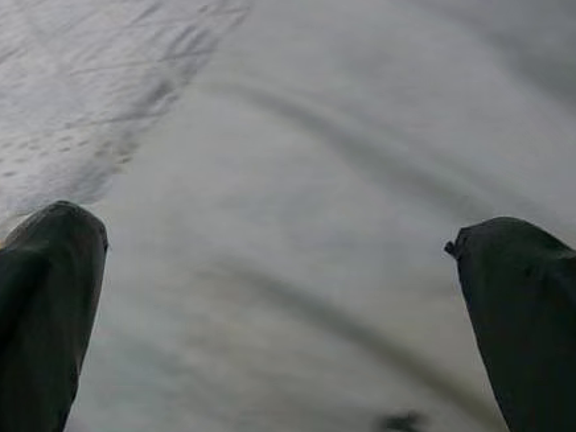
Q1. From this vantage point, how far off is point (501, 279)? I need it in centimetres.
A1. 8.9

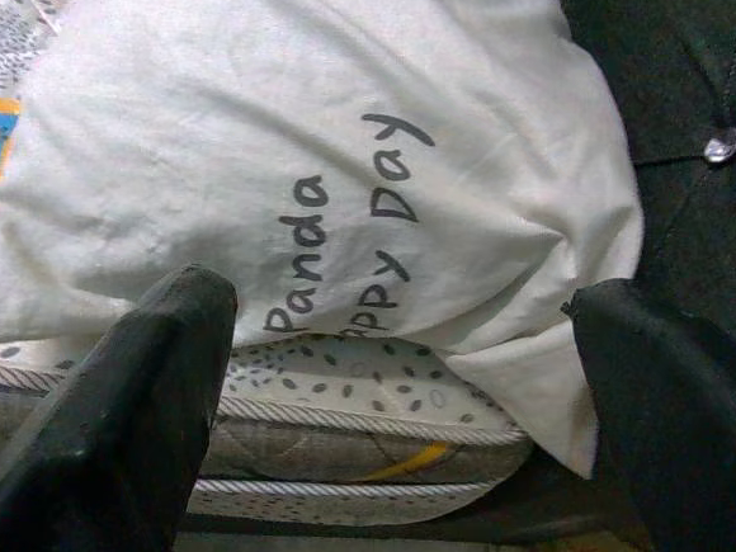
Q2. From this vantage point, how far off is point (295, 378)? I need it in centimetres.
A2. 31.0

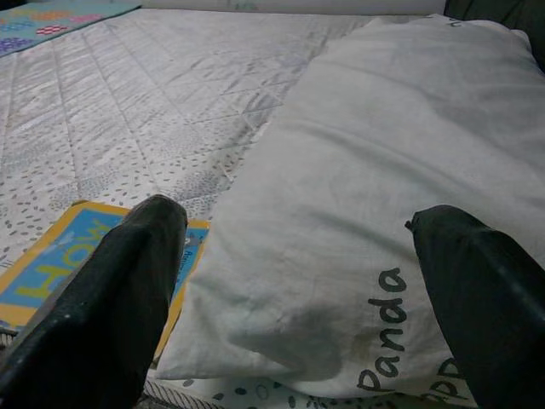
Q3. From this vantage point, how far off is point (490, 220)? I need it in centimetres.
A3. 20.0

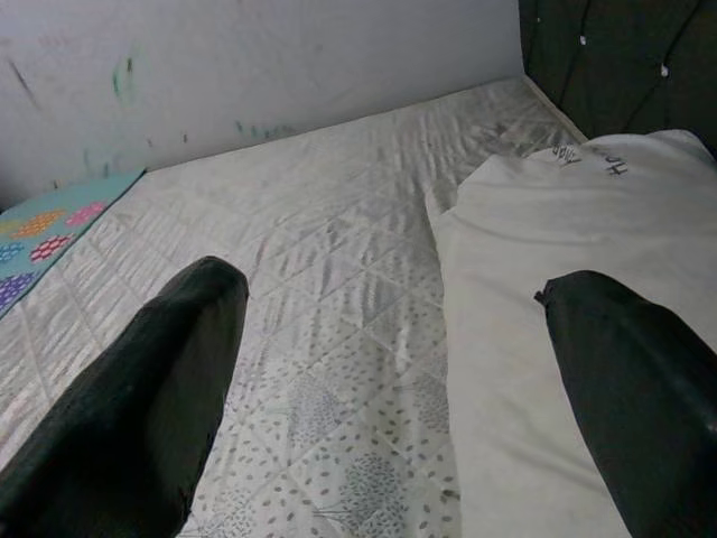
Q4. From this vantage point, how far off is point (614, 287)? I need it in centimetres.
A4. 8.7

